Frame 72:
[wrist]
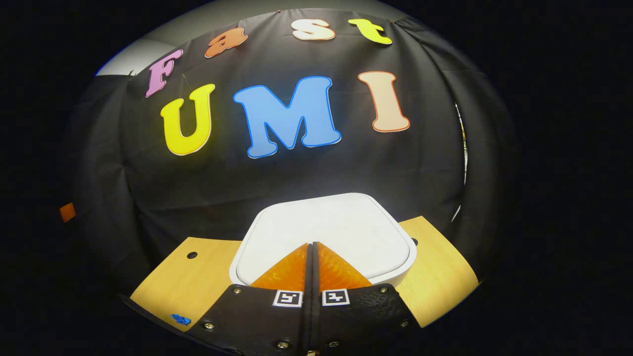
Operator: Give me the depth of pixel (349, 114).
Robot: 50.4 centimeters
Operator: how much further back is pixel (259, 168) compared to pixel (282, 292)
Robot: 47.4 centimeters
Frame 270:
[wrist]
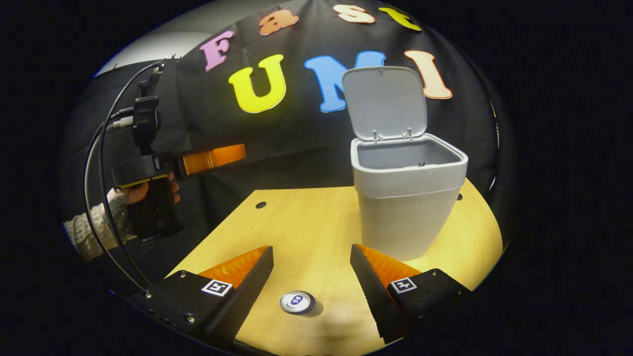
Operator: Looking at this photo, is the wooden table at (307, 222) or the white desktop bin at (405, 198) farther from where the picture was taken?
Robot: the wooden table
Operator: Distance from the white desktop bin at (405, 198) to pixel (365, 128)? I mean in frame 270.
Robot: 20.6 centimeters
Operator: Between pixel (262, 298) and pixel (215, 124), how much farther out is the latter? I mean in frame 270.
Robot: 45.8 centimeters
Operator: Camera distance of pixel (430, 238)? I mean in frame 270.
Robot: 24.7 centimeters
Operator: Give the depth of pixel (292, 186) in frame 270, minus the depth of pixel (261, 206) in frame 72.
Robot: 23.4 centimeters
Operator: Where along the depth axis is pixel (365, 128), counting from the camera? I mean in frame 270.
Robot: 32.4 centimeters
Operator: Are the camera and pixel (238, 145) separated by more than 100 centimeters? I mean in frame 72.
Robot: no
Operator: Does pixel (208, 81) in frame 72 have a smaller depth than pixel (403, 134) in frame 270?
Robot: no
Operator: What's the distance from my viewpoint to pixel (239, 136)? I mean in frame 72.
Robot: 50.5 centimeters
